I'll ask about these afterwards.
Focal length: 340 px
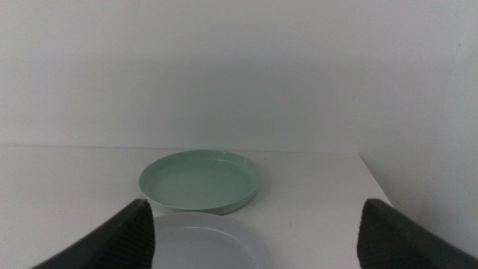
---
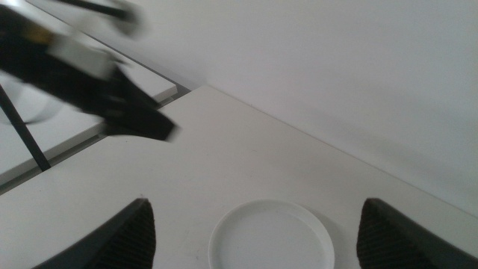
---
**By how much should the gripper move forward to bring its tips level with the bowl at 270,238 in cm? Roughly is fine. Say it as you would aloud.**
thirty-five centimetres

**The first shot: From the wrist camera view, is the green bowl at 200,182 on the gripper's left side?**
yes

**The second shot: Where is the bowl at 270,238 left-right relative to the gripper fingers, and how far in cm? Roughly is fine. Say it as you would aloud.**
right: four centimetres

